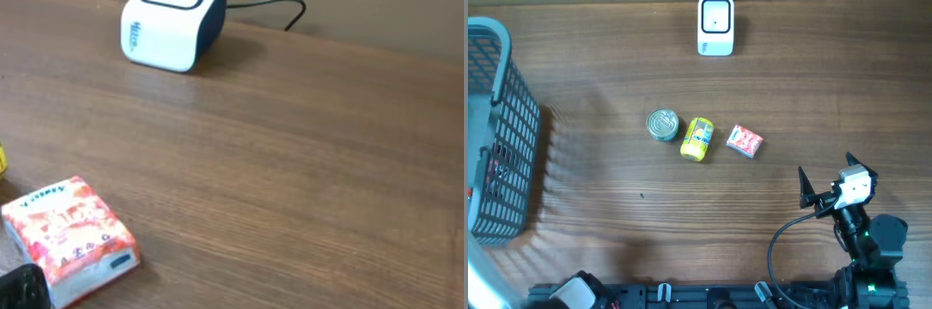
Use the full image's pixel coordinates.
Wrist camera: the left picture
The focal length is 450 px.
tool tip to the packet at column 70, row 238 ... 7.5 inches.
